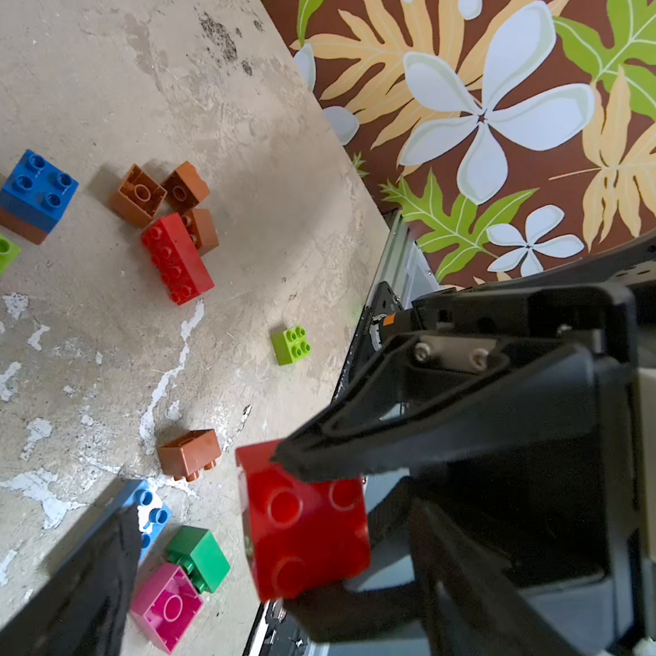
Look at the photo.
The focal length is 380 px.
the depth move for the blue cube seen at (36, 195) to reach the red cube seen at (307, 531), relative to the camera, is closer
Toward the blue cube seen at (36, 195), the red cube seen at (307, 531) must move in the image in this vertical direction: up.
The horizontal direction the blue cube seen at (36, 195) must move in the image to reach the red cube seen at (307, 531) is right.
